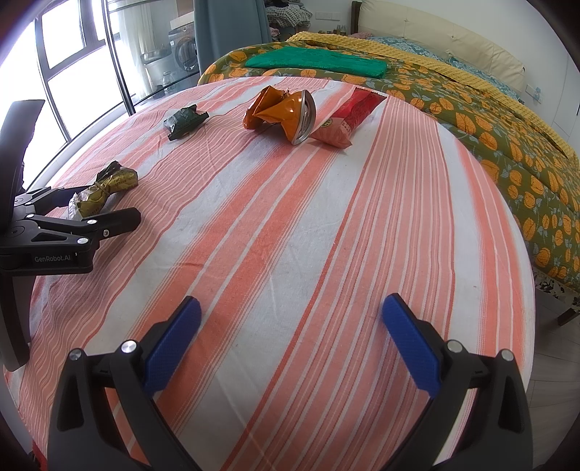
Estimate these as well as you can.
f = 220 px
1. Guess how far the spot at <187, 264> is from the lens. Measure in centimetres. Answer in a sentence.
The spot at <187, 264> appears at a camera distance of 12.6 centimetres.
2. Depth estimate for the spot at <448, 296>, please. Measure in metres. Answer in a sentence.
The camera is separated from the spot at <448, 296> by 0.108 metres.
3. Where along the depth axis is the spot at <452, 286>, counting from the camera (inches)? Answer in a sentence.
Along the camera's viewing axis, the spot at <452, 286> is 4.4 inches out.
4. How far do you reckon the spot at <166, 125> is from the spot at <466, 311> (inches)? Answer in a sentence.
As the crow flies, the spot at <166, 125> to the spot at <466, 311> is 14.6 inches.
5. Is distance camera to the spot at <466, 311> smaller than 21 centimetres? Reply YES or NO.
YES
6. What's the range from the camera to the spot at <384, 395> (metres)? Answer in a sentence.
In this image, the depth of the spot at <384, 395> is roughly 0.081 metres.
